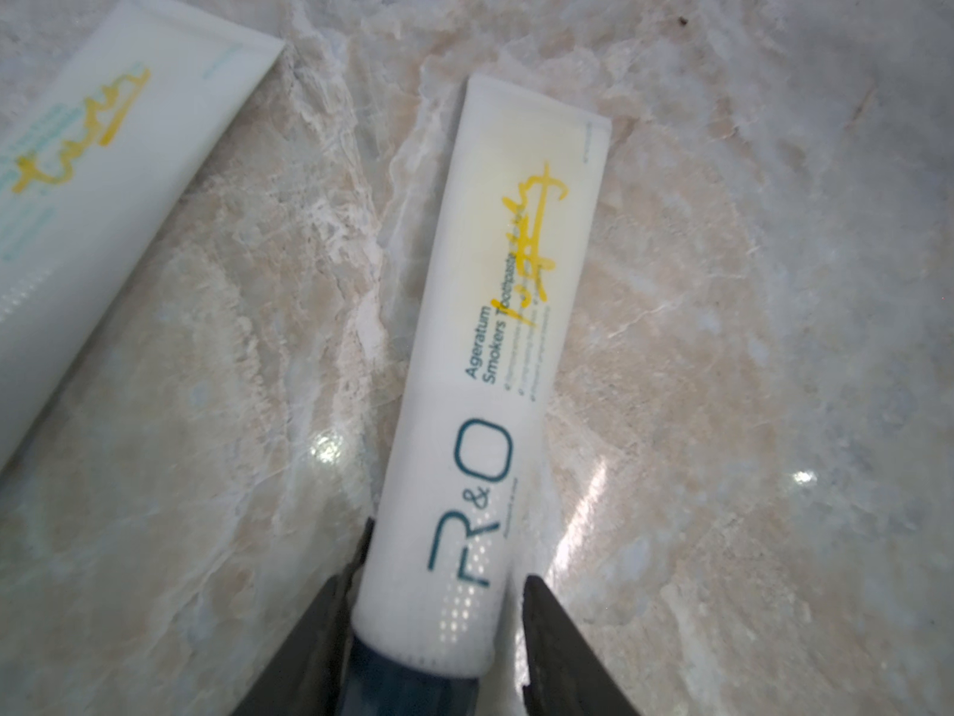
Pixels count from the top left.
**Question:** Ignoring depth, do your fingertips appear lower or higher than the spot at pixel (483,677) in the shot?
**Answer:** The fingertips are higher in the shot.

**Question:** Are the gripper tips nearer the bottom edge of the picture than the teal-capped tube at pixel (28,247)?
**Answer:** Yes.

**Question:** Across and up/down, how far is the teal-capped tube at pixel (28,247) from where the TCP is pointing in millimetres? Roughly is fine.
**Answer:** 86 mm left and 70 mm up should do it.

